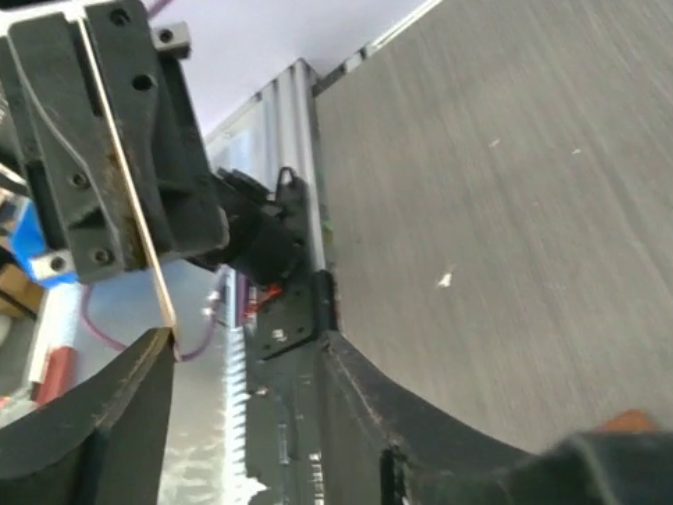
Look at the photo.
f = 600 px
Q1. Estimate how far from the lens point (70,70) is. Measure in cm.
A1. Roughly 20.3 cm.

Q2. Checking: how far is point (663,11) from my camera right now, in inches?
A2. Roughly 18.2 in.

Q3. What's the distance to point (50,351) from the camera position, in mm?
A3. Roughly 850 mm.

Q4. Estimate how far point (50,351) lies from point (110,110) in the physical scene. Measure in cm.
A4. Roughly 76.6 cm.

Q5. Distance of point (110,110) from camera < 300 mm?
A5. Yes.

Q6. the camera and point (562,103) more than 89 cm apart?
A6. No.

